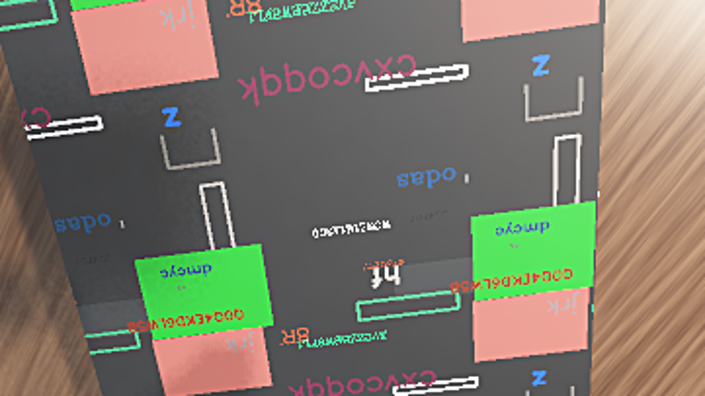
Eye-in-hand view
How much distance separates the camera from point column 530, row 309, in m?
approx. 0.227m
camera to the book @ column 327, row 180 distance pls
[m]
approx. 0.204m
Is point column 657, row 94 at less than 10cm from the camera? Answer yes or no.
no
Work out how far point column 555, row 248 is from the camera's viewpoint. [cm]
approx. 22.0cm
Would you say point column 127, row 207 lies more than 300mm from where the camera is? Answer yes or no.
no
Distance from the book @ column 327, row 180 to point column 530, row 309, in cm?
approx. 8.0cm
